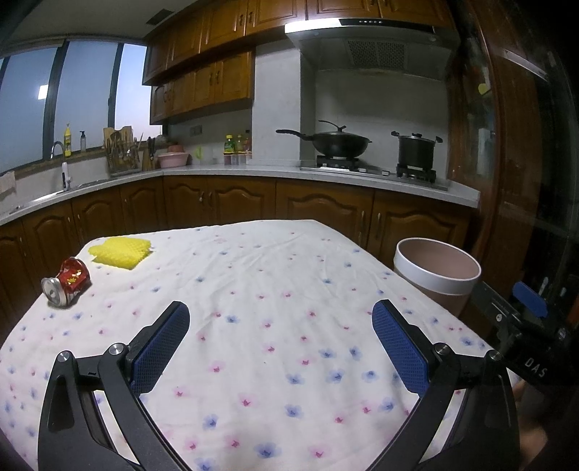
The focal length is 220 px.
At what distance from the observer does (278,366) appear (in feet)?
0.630

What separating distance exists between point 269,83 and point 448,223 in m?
1.256

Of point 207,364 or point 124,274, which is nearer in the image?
point 207,364

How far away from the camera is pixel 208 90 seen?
4.310 feet

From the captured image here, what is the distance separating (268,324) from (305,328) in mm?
44

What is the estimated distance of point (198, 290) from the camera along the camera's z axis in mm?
311

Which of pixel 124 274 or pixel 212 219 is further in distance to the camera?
pixel 212 219

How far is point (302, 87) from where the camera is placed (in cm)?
111.5

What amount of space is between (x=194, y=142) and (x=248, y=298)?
6.496 feet

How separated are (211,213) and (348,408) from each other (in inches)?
49.00

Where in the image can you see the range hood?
(369, 40)

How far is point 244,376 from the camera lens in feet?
0.588

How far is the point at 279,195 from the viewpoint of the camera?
41.19 inches

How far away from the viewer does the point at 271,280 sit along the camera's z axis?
34.1 centimetres

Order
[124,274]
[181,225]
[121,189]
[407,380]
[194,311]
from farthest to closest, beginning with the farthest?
[181,225] → [121,189] → [124,274] → [194,311] → [407,380]

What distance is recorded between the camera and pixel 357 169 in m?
0.972

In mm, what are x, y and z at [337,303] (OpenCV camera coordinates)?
(80, 88, 288)

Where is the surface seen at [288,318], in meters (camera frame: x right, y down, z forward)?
(0.013, 0.098, 0.260)
